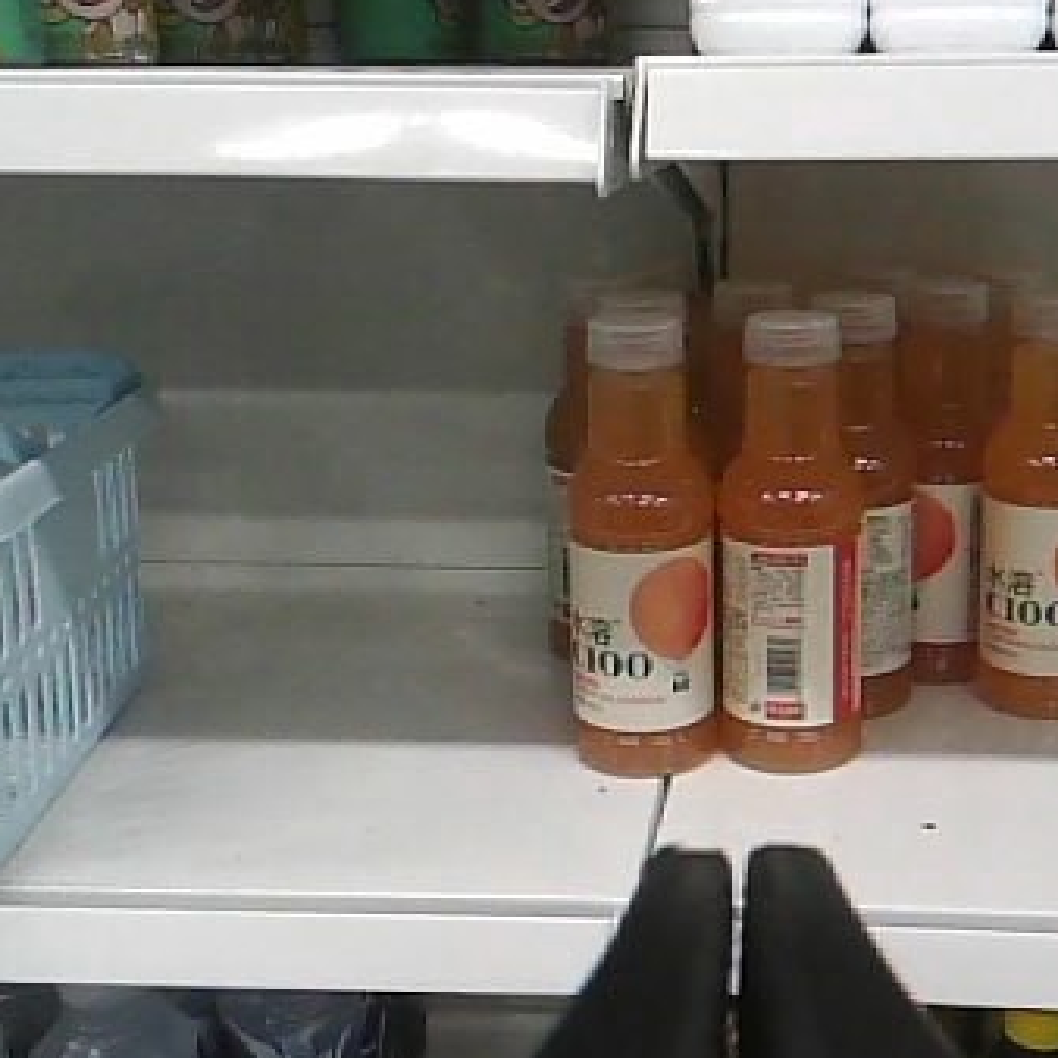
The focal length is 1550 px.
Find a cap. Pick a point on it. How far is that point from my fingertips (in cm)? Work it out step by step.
Where the fingertips would meet: at (735, 964), depth ≈ 12.0 cm
Cap: at (787, 339), depth ≈ 63.3 cm
Forward = object depth - fingertip depth = 63.3 - 12.0 = 51.3 cm
Right of the fingertips ≈ 2.1 cm
Down from the fingertips ≈ -12.7 cm
Total distance = sqrt(forward^2 + right^2 + down^2) = sqrt(51.3^2 + 2.1^2 + (-12.7)^2) = 52.9 cm
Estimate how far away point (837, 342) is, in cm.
63.7
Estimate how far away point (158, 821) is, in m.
0.640
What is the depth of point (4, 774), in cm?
58.9
